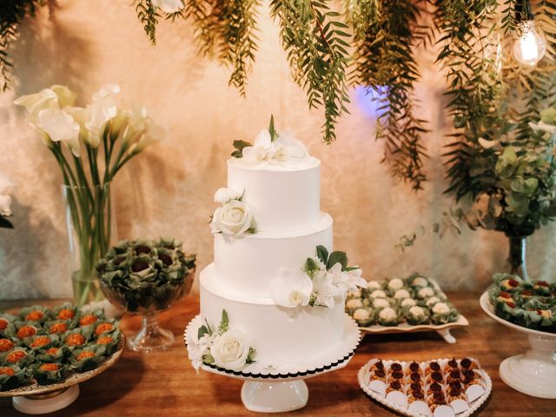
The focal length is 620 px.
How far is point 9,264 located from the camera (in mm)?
2027

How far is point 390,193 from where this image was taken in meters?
1.97

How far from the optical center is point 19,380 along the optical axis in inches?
52.7

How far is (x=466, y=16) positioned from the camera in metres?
1.54

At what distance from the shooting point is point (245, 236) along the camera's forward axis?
1.33 meters

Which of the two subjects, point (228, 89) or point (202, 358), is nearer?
point (202, 358)

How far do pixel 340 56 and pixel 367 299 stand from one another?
2.38 ft

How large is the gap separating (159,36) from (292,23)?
598 mm

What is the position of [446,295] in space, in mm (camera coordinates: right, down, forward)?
(554, 286, 2027)

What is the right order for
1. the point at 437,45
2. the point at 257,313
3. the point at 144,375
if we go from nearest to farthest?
the point at 257,313
the point at 144,375
the point at 437,45

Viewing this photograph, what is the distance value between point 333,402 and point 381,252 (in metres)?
0.69

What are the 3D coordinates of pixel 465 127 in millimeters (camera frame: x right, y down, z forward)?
(543, -236, 1793)

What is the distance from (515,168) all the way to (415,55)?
46 cm

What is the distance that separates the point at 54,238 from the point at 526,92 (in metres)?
1.56

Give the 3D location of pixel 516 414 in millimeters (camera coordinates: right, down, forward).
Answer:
(533, 461, 1381)

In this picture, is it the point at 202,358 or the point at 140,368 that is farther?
the point at 140,368

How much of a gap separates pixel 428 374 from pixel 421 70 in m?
0.91

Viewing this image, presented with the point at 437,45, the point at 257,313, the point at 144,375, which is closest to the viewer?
the point at 257,313

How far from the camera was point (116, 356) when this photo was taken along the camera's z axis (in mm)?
1457

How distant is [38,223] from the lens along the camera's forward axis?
201cm

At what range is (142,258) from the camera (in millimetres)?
1622

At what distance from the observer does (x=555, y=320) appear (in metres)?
1.42

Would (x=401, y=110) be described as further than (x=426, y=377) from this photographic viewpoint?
Yes
